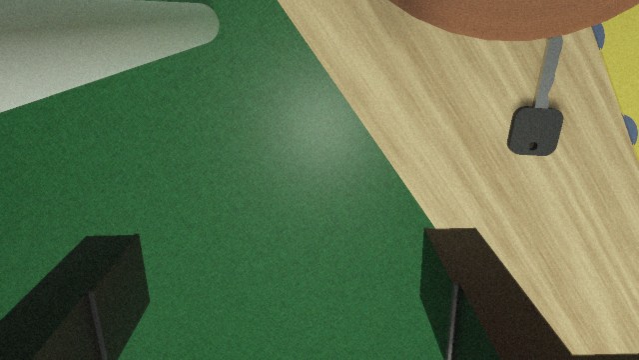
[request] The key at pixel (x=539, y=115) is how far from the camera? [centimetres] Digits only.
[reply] 20.4
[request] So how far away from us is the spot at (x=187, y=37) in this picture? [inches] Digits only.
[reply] 32.0
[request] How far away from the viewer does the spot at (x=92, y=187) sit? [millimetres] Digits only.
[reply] 1219
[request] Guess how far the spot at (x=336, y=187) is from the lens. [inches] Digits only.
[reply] 48.5
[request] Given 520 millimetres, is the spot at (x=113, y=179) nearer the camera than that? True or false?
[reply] False
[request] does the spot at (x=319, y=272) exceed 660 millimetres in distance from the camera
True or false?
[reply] True
